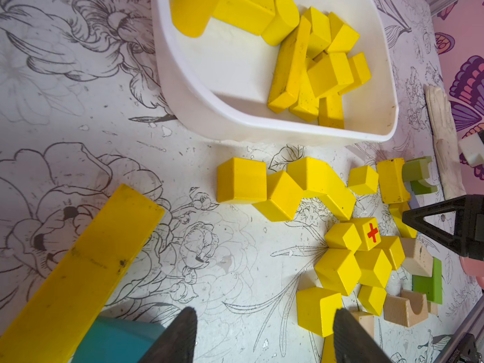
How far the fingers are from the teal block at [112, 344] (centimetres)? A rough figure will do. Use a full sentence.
Measured from the fingertips, the teal block at [112, 344] is 9 centimeters away.
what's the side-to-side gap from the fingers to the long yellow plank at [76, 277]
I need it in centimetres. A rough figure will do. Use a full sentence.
The lateral shift required before the jaws line up with the long yellow plank at [76, 277] is 10 centimeters to the left.
